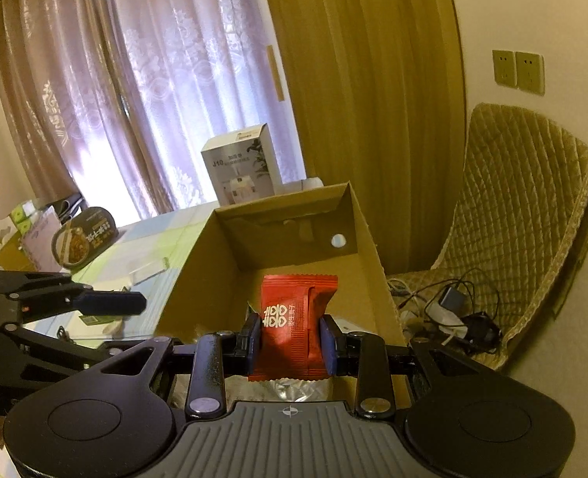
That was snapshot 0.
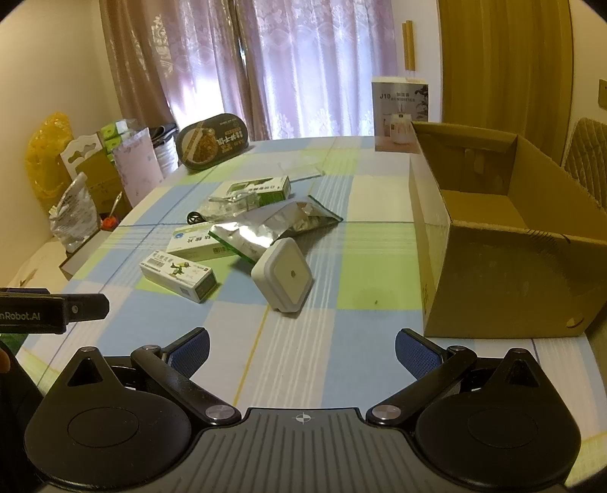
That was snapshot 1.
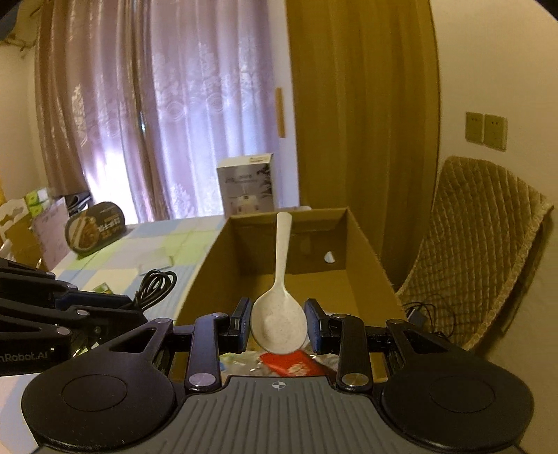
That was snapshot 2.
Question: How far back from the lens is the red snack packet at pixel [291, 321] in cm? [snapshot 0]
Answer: 13.6 centimetres

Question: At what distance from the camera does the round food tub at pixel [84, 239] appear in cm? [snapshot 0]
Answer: 65.4 centimetres

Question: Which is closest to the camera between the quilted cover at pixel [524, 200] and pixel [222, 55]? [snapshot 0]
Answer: the quilted cover at pixel [524, 200]

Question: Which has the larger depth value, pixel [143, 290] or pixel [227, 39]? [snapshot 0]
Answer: pixel [227, 39]

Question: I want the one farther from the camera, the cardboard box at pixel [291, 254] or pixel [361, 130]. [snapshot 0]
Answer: pixel [361, 130]

